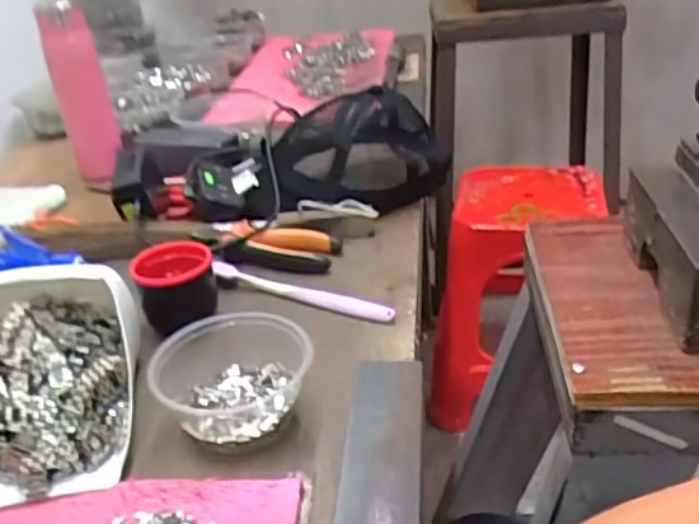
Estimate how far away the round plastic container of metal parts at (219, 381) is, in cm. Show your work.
Endpoints: (148, 366), (311, 366)
True size ≈ 11.2 cm
Size in the image = 311 - 148 = 163 px
Focal length ≈ 710 px
Distance from the camera = focal length × true size / size in the image = 710 × 11.2 / 163 = 48.8 cm
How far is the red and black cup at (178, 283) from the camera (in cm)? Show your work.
Endpoints: (162, 242), (192, 322)
True size ≈ 7.1 cm
Size in the image = √((192 - 162)² + (322 - 242)²) = 85 px
Distance from the camera = focal length × true size / size in the image = 710 × 7.1 / 85 = 59.3 cm
